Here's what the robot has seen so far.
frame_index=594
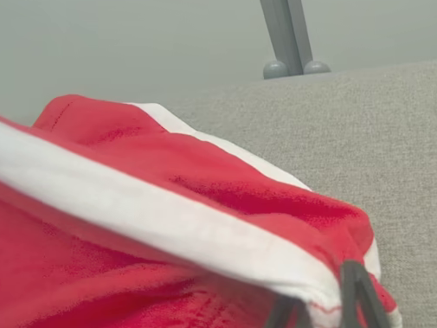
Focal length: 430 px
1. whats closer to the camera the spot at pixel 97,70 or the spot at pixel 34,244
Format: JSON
{"value": "spot at pixel 34,244"}
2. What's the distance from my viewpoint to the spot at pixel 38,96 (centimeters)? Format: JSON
{"value_cm": 85.0}
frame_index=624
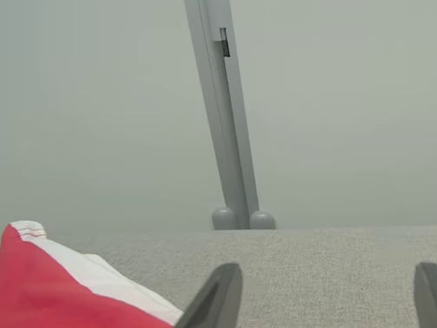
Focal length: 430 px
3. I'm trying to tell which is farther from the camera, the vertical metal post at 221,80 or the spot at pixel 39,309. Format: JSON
{"value": "vertical metal post at 221,80"}
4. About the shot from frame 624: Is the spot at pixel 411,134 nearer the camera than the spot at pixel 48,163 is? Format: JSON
{"value": true}
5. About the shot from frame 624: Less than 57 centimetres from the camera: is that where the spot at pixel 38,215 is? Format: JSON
{"value": false}
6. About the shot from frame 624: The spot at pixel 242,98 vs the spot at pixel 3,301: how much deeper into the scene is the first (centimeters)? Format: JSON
{"value_cm": 32.7}
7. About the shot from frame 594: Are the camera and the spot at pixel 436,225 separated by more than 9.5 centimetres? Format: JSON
{"value": true}
